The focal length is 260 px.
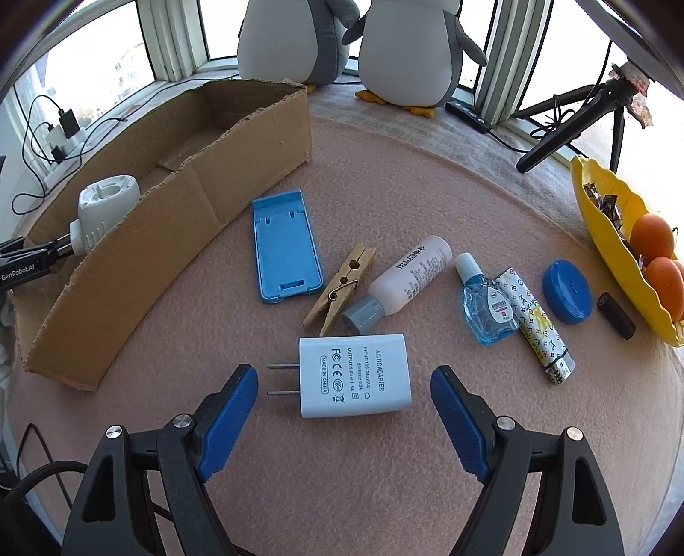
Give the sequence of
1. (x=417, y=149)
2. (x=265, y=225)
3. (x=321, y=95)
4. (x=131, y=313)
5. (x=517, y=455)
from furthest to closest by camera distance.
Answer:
1. (x=321, y=95)
2. (x=417, y=149)
3. (x=265, y=225)
4. (x=131, y=313)
5. (x=517, y=455)

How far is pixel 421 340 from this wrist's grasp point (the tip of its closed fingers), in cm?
4.3

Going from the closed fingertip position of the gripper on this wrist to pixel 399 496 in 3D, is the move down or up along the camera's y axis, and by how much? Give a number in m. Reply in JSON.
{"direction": "down", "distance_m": 0.060}

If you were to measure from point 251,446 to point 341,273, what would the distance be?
10.1 centimetres

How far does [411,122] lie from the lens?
242 mm

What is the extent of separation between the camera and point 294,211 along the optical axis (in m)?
0.167

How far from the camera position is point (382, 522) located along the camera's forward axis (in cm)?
9.3

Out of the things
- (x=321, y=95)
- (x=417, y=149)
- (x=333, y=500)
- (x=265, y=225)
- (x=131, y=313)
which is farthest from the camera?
(x=321, y=95)

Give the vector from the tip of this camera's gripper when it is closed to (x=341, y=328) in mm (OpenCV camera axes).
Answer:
(-2, -21, 7)

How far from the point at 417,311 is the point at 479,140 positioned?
0.240 meters

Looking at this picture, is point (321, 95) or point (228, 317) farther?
point (321, 95)

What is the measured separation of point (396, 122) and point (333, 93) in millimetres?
114

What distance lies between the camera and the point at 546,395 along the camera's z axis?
0.389 ft

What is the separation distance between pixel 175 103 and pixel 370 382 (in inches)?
12.27

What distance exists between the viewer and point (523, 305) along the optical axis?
0.133 metres

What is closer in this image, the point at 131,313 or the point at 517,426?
the point at 517,426

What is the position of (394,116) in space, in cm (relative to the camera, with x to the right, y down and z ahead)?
(6.0, -20.8, 24.8)

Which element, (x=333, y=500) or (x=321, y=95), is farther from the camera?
(x=321, y=95)

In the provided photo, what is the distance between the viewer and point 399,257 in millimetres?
158

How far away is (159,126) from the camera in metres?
0.181

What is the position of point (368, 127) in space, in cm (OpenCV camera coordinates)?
(2.7, -17.5, 23.2)

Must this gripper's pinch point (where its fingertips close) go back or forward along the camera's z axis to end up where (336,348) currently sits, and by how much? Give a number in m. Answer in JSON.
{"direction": "back", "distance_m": 0.019}

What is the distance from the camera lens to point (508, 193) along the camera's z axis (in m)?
0.191

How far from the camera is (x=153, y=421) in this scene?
0.110 meters

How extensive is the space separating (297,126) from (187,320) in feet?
0.485

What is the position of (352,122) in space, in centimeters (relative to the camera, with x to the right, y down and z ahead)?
(1.1, -18.5, 23.6)

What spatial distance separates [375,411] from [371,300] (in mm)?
53
